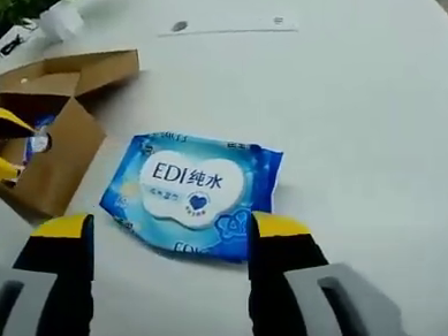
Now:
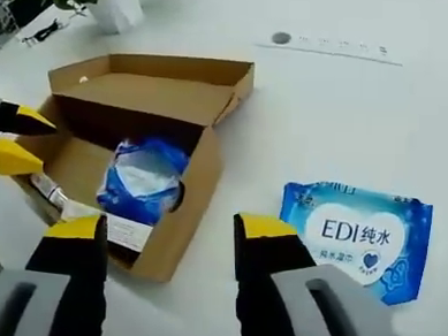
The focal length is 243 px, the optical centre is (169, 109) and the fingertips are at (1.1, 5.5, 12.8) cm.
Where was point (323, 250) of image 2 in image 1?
[152, 188]
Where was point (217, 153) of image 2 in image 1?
[96, 122]
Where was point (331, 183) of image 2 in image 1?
[165, 133]
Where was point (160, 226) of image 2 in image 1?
[32, 164]
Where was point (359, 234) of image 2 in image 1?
[187, 176]
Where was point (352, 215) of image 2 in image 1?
[182, 160]
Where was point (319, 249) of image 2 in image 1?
[150, 187]
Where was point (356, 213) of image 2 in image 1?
[186, 158]
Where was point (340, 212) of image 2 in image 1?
[171, 157]
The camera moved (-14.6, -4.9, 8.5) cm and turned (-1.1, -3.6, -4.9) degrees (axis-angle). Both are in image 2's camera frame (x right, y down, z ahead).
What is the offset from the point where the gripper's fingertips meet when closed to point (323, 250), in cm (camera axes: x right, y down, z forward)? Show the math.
In image 1: (152, 188)
Lens distortion: too large to triangulate
Depth by eye: about 15.7 cm
Right of the camera: about 13.7 cm
Down from the camera: about 12.6 cm
Offset = (right, down, depth) - fingertips = (13.7, 12.6, 15.7) - (1.1, 5.5, 12.8) = (12.6, 7.1, 2.9) cm
Between the fingers? no
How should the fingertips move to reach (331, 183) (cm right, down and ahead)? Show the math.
In image 1: (165, 133)
Lens distortion: too large to triangulate
Depth by eye: about 19.0 cm
Right of the camera: about 15.7 cm
Down from the camera: about 7.2 cm
Offset = (right, down, depth) - fingertips = (15.7, 7.2, 19.0) - (1.1, 5.5, 12.8) = (14.6, 1.7, 6.2) cm
Between the fingers? no
